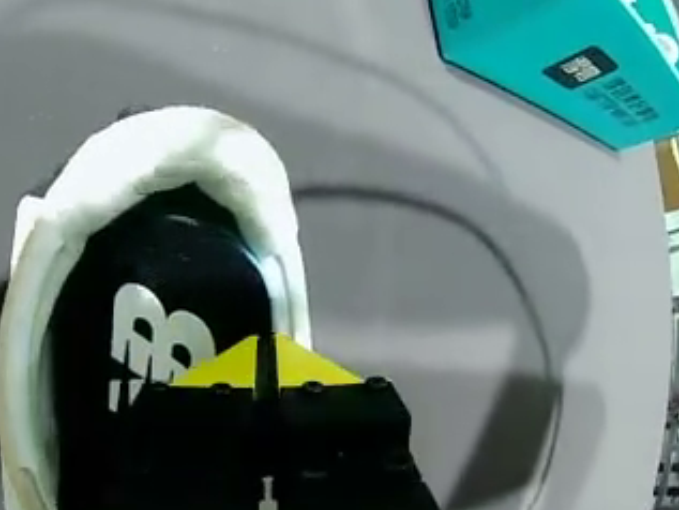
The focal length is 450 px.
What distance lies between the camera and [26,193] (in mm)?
151

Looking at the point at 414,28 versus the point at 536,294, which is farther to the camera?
the point at 536,294

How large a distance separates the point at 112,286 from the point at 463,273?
0.233 metres

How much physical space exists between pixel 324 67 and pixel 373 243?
10.4 cm

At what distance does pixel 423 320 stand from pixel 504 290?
0.089 meters

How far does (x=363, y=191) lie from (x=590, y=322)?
312mm

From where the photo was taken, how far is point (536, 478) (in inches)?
13.46

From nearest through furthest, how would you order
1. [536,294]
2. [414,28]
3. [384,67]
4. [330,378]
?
[330,378] < [384,67] < [414,28] < [536,294]

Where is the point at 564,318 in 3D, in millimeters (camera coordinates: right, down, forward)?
(205, 64, 377)

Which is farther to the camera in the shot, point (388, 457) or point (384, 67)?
point (384, 67)

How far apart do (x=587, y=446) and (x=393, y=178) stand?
0.379 meters

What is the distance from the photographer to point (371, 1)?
10.96 inches

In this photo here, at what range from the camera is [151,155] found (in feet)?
0.348

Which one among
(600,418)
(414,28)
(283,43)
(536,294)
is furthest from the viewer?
(600,418)

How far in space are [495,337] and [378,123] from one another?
171 mm

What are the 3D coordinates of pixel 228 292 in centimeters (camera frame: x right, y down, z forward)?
(-3.1, 1.1, 12.7)

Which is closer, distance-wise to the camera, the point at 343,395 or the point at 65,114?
the point at 343,395

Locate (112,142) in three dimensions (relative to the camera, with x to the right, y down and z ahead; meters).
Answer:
(-0.058, -0.028, 0.104)

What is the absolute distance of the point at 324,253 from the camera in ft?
0.763

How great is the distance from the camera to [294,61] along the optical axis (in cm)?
23.4

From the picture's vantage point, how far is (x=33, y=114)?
154mm

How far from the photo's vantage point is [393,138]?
0.270 m

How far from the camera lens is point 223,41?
0.210 meters
